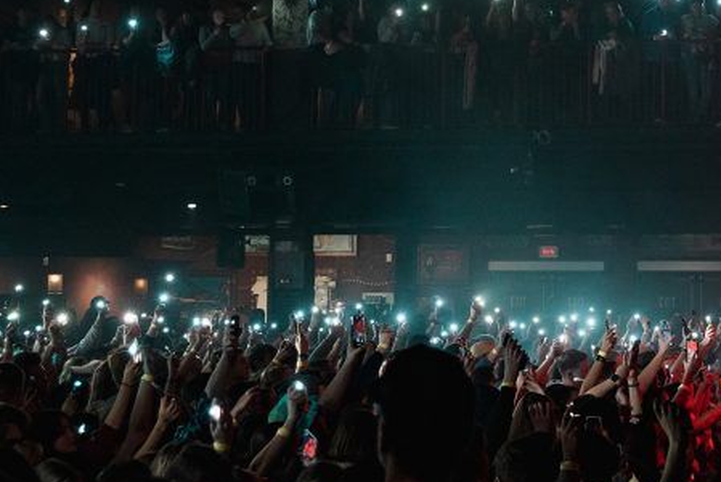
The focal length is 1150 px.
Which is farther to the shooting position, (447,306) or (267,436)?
(447,306)

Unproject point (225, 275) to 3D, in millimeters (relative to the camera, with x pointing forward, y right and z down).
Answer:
(23169, -2553, 633)

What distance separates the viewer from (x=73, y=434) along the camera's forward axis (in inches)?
211

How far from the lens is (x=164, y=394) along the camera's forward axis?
646 cm

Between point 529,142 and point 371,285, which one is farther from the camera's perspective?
point 371,285

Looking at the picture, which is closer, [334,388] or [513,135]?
[334,388]

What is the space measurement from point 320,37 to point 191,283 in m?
6.37

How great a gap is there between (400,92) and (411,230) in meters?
2.68

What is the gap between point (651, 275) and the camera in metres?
19.2

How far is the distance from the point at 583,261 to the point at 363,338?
395 inches

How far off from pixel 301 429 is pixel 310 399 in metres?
0.73

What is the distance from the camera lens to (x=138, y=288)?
22893 millimetres

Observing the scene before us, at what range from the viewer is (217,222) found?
2104 centimetres

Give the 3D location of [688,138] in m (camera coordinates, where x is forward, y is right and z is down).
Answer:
(17.41, 5.06, -1.56)

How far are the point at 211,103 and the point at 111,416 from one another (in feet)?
45.8

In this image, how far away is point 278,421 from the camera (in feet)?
19.6

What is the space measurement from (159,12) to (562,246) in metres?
7.92

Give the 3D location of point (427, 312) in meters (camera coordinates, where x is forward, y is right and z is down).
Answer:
(19.93, 1.16, 1.21)

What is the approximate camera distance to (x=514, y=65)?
59.1 ft

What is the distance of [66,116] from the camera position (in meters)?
19.7

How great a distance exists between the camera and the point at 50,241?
21.6 meters

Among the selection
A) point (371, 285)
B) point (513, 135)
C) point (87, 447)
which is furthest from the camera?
point (371, 285)

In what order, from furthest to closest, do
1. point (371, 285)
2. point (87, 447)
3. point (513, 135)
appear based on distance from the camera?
point (371, 285) > point (513, 135) > point (87, 447)
